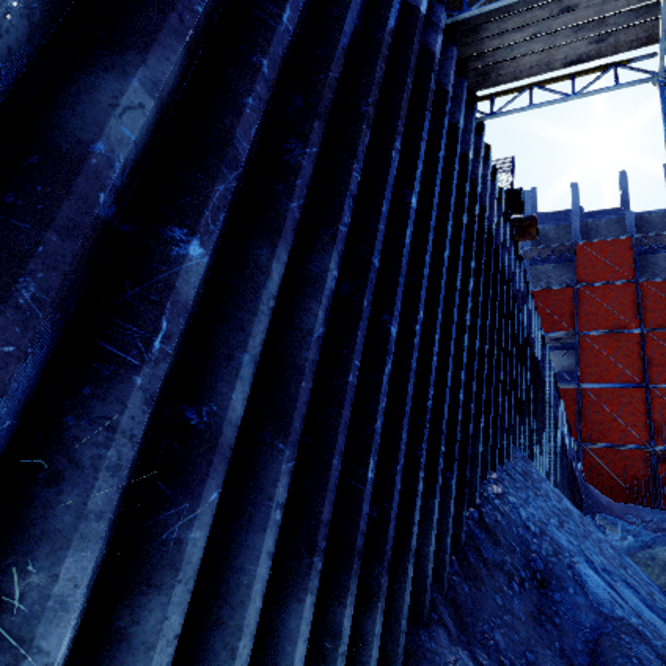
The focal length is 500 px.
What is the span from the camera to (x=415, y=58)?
4.67 metres

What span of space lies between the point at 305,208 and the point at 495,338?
16.3 ft

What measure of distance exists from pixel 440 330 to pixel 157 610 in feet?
13.0

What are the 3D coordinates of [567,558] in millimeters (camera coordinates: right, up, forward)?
(2646, -2524, 5629)

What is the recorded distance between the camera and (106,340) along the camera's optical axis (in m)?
1.83

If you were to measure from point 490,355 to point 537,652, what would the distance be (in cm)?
366

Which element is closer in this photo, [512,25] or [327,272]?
[327,272]

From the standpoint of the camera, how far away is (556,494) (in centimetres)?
799

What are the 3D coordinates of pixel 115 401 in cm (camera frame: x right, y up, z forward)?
(-75, -23, 178)

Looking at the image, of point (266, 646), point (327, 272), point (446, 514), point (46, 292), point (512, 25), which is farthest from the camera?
point (512, 25)

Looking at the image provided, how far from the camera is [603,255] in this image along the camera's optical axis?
121ft

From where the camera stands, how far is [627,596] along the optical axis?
5.64 m

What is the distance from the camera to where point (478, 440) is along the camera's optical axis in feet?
20.2

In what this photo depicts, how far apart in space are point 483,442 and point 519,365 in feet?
9.54

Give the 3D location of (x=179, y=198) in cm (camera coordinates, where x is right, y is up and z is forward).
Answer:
(-64, 57, 213)

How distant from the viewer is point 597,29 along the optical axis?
5849 mm

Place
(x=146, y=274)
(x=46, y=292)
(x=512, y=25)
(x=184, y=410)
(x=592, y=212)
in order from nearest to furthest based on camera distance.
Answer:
(x=46, y=292) → (x=146, y=274) → (x=184, y=410) → (x=512, y=25) → (x=592, y=212)

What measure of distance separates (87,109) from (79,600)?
1612 mm

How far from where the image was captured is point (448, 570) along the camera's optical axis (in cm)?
485

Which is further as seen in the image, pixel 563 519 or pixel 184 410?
pixel 563 519

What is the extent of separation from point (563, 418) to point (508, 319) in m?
9.16

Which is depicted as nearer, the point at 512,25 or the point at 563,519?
the point at 512,25

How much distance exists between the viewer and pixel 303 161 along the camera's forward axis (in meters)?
2.86
